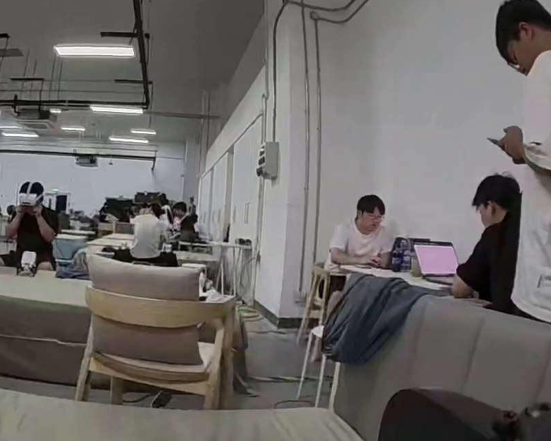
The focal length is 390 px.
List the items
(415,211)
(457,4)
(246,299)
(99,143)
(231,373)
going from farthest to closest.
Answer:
(99,143) > (246,299) > (415,211) > (457,4) > (231,373)

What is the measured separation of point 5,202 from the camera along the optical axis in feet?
21.175

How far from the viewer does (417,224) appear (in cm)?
282.2

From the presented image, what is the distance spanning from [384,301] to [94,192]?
7271 mm

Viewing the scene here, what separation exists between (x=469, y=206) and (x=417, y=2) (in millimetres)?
1604

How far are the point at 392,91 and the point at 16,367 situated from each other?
3363mm

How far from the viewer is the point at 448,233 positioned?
2.471 meters

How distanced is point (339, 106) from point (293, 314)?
2083mm

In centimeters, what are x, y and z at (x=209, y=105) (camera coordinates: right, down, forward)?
(-137.0, -253.2, 828.8)

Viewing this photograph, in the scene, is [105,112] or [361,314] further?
[105,112]

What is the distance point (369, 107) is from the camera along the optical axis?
3559 millimetres

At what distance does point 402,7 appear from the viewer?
291.2 centimetres

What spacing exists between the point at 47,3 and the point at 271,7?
16.059 feet

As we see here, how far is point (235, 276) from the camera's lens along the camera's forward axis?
5.249m

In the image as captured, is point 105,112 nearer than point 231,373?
No

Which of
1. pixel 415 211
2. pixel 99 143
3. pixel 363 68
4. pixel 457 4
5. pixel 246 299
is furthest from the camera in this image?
pixel 99 143

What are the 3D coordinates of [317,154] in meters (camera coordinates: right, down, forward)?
(0.418, -0.633, 3.806)

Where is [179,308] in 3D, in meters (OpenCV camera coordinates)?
(-0.298, 0.286, 1.209)

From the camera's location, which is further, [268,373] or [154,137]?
[154,137]

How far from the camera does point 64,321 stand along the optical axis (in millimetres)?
1749

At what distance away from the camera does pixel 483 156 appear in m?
2.187

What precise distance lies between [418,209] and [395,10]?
166.3 centimetres

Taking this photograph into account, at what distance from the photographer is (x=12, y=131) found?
21.494 feet
